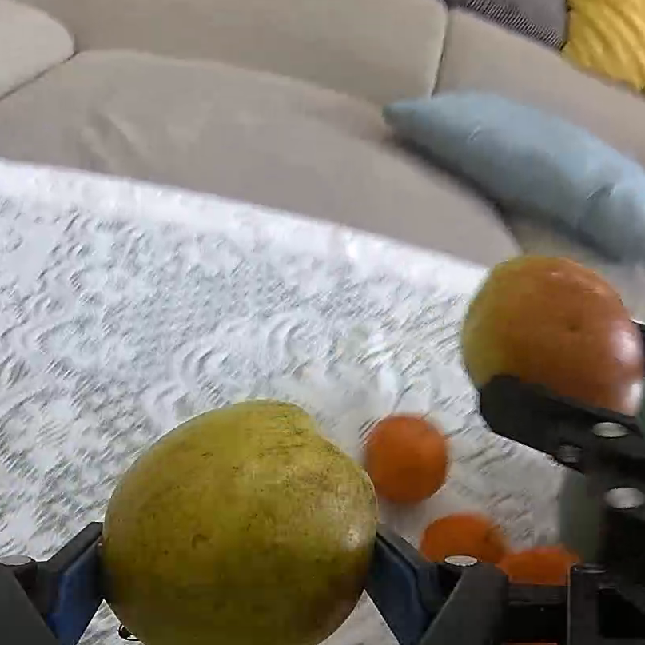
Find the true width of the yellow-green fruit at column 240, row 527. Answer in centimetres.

5.9 cm.

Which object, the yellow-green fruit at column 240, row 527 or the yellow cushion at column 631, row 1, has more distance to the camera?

The yellow cushion.

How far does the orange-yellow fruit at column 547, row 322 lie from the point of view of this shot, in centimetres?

15.8 cm.

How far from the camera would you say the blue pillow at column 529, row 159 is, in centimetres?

69.6 cm.

